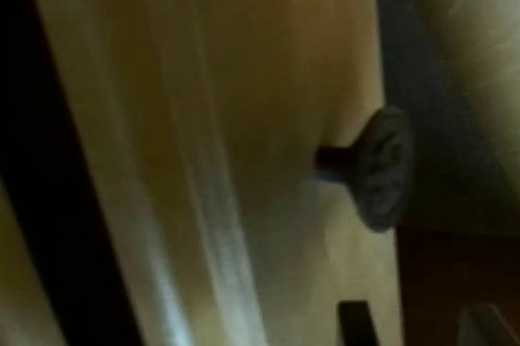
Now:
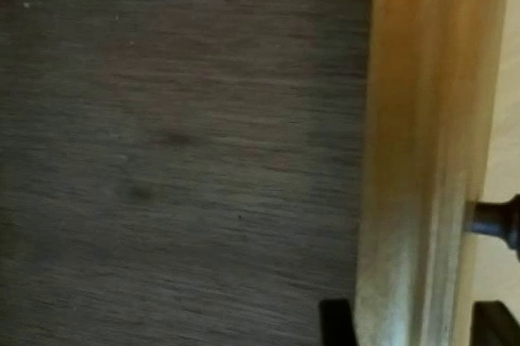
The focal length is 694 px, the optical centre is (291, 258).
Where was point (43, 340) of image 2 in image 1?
hidden
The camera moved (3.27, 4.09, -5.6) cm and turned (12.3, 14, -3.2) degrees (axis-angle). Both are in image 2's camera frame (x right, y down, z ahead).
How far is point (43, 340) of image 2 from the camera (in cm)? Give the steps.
Same point in image 1: hidden, so can't triangulate
Depth ≈ 31.2 cm
